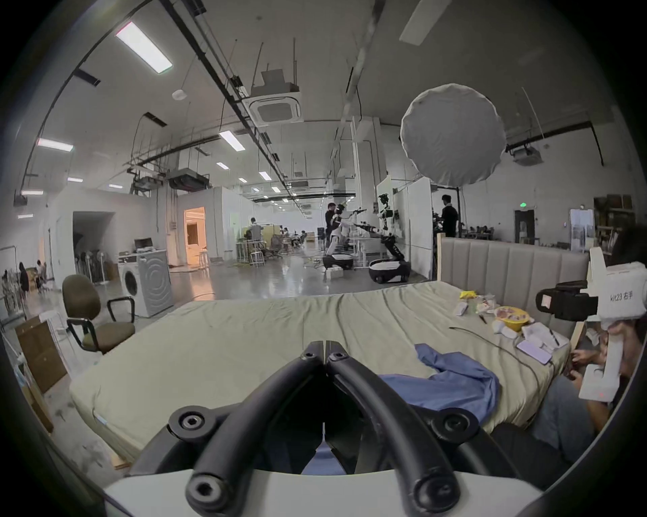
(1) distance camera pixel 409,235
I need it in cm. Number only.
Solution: 371.1
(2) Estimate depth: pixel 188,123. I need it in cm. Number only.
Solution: 431.6
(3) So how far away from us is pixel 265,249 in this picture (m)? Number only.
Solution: 6.359
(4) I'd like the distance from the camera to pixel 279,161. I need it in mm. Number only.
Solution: 8115
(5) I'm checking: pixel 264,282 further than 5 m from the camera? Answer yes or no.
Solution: No.
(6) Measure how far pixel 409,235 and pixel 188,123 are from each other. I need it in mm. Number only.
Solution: 7593
